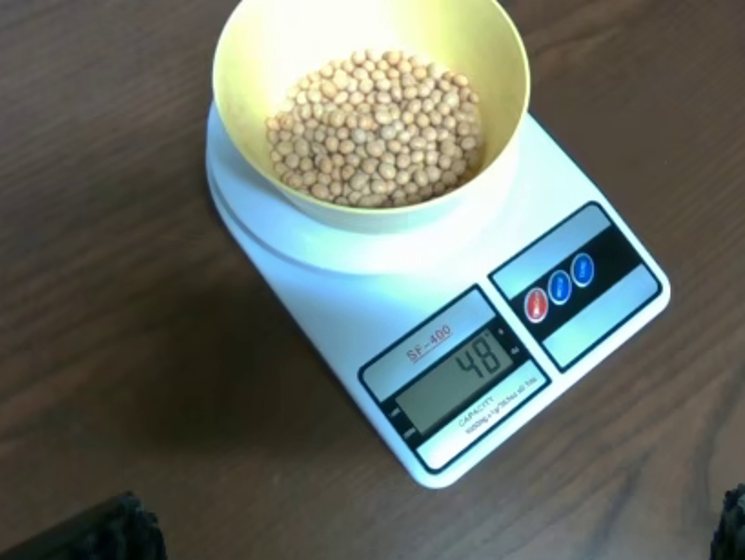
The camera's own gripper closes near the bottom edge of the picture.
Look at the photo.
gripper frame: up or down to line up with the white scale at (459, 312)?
down

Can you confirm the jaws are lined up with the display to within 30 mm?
No.

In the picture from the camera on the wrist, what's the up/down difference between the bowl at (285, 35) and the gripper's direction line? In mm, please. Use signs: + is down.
-74

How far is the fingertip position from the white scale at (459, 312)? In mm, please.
173

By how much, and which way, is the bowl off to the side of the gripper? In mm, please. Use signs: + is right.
-66

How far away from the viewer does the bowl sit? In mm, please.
247

